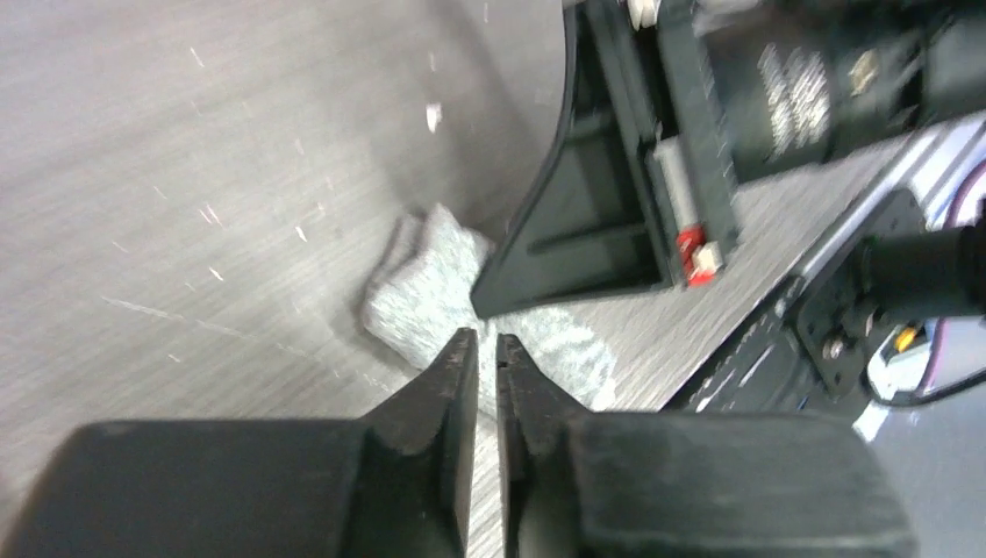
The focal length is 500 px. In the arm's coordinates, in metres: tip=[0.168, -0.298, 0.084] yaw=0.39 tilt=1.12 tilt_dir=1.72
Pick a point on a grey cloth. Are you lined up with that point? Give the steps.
Grey cloth: pixel (419, 307)
Spot straight below the gripper: (409, 353)
Offset right in the image ≈ -0.004 m
Offset up in the image ≈ 0.017 m
Image right, in the arm's axes = (cos(yaw), sin(yaw)) = (cos(0.39), sin(0.39)) = (0.925, 0.380)
Image up, in the arm's axes = (-sin(yaw), cos(yaw)) = (-0.380, 0.925)
Move = offset right × image right + offset up × image up = -0.004 × (0.925, 0.380) + 0.017 × (-0.380, 0.925) = (-0.010, 0.014) m
Goal = tip + move = (0.168, -0.298) + (-0.010, 0.014) = (0.158, -0.284) m
Distance to move = √((-0.010)² + 0.014²) = 0.017 m
Lined up (within 0.02 m)? 0.017 < 0.02, so yes
